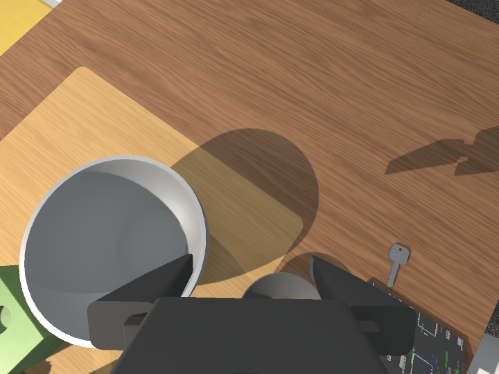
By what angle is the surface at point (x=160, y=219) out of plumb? 90°
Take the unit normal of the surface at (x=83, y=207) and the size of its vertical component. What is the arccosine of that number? 69°
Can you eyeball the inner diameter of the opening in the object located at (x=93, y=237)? 6.4 inches
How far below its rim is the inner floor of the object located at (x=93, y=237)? 3.3 inches
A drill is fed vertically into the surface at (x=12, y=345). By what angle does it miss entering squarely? 0°
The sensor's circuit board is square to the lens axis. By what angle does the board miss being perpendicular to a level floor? 76°
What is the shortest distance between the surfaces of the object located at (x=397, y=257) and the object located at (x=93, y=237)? 8.5 inches
